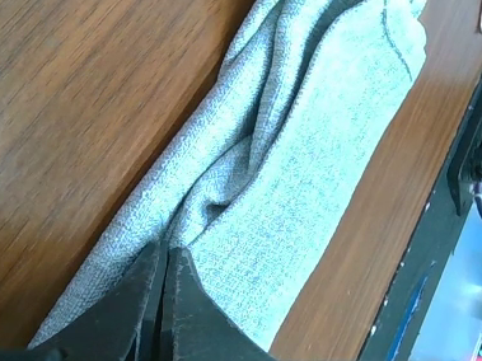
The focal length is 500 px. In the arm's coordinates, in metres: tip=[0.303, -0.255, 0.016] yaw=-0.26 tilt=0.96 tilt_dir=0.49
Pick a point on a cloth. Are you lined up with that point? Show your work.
Cloth: pixel (251, 188)
Spot straight below the gripper: (148, 248)
Gap right in the image ≈ 0.024 m
Gap up in the image ≈ 0.019 m
Image right, in the arm's axes = (cos(yaw), sin(yaw)) = (cos(-0.26), sin(-0.26)) = (0.966, -0.257)
Image up, in the arm's axes = (-sin(yaw), cos(yaw)) = (0.257, 0.966)
Move = gap right · image right + gap up · image up = 0.024 · (0.966, -0.257) + 0.019 · (0.257, 0.966) = (0.028, 0.012) m
Goal = tip + move = (0.303, -0.255) + (0.028, 0.012) = (0.331, -0.243) m
Length of the move = √(0.028² + 0.012²) = 0.030 m
Lined up (within 0.02 m)? 0.030 ≥ 0.02, so no
